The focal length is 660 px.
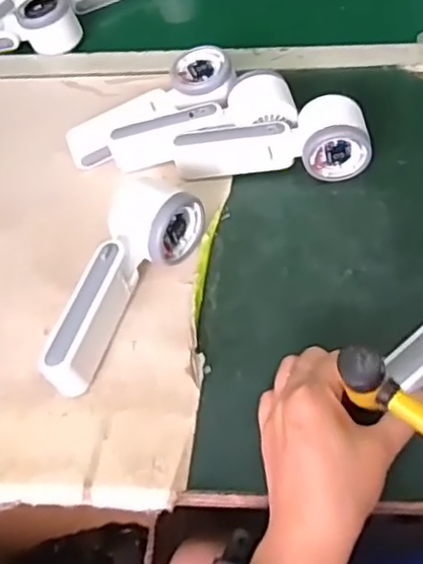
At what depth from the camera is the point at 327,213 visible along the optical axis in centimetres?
53.3

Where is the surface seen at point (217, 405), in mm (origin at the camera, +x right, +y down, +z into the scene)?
(6, 79, 467)

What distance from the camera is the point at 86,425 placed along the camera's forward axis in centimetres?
46.9

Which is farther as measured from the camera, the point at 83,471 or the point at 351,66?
the point at 351,66

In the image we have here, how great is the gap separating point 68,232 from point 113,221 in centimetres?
7.6

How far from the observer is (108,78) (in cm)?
67.7

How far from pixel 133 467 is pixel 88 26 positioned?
64.5cm

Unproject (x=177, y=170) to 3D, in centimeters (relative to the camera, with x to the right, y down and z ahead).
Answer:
(-3.0, -9.9, 57.6)

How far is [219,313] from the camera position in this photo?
1.653 feet

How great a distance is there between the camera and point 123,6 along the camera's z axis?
0.882m

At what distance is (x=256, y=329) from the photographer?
1.616 feet

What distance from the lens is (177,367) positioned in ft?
1.586

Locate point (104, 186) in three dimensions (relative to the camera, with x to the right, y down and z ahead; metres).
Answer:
(-0.095, -0.088, 0.594)

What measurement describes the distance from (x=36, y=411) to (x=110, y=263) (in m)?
0.108

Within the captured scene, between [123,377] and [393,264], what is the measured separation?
0.213 meters

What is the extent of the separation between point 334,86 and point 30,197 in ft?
0.989

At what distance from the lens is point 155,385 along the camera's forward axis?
47.8 centimetres

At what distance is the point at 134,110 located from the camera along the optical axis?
1.982 feet
